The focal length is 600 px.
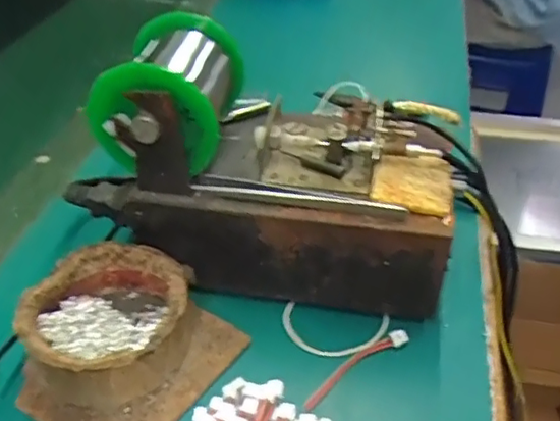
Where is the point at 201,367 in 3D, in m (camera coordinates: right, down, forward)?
(-0.042, 0.084, 0.319)

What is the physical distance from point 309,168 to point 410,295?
93 mm

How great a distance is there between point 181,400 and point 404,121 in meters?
0.22

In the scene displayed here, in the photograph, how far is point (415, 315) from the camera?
349 mm

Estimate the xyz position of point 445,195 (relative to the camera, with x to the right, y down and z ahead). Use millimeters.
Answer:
(90, -8, 326)

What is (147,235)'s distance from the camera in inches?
13.67

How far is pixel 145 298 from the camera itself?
358 mm

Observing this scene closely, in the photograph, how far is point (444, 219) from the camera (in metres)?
0.32

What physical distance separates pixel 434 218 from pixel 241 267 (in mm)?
112

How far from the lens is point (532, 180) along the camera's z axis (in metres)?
1.20

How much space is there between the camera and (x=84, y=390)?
0.30 meters

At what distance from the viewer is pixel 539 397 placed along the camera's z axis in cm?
108.1

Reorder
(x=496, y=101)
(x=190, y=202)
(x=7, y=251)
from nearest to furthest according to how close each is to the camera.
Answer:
(x=190, y=202) < (x=7, y=251) < (x=496, y=101)

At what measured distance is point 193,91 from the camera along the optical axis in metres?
0.30

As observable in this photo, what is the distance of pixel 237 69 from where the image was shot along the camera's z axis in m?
0.36

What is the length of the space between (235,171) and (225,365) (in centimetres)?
11.6

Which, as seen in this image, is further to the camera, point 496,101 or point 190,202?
point 496,101

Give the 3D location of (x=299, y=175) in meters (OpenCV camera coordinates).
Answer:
(0.012, -0.020, 0.347)

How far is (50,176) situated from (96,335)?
0.539 ft

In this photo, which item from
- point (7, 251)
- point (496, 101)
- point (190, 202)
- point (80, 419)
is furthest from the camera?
point (496, 101)

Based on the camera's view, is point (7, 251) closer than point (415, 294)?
No

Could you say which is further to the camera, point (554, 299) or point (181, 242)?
point (554, 299)

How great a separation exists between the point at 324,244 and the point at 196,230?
0.238 ft
